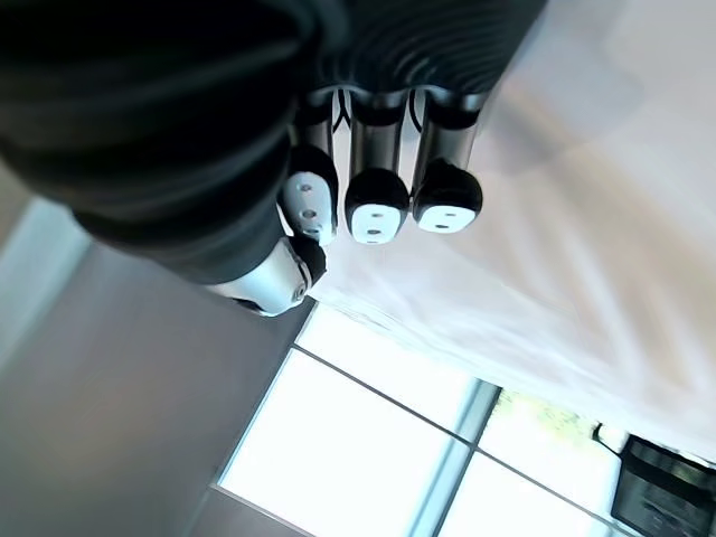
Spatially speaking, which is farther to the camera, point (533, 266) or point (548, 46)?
point (533, 266)

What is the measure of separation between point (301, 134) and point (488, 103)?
5.8cm

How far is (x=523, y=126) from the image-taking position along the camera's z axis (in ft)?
0.345

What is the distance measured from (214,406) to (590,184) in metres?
1.995

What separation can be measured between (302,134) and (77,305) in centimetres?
198.7

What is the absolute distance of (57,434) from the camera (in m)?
1.580

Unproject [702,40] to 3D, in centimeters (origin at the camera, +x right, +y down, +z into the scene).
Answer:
(7.0, -4.8, 6.3)

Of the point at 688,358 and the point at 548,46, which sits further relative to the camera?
the point at 688,358

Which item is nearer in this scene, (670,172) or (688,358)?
(670,172)

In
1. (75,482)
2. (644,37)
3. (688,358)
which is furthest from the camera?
(75,482)

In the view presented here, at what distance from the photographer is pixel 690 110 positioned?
7.6 centimetres

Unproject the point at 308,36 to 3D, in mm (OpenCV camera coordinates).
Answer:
(-6, -37, 51)

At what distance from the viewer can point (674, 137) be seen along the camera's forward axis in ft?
0.274

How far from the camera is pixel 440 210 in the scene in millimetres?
99

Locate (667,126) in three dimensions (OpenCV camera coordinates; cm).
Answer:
(7.9, -3.8, 8.2)

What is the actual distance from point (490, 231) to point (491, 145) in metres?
0.055

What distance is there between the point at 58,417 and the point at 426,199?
214.4 cm

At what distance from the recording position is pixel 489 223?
160 millimetres

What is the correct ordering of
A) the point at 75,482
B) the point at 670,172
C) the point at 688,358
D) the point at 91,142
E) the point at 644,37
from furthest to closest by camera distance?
1. the point at 75,482
2. the point at 688,358
3. the point at 670,172
4. the point at 644,37
5. the point at 91,142

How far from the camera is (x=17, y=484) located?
1530 millimetres

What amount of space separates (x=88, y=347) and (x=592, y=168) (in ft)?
6.722

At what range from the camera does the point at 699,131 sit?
0.259ft

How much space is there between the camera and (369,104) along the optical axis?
8.5 centimetres
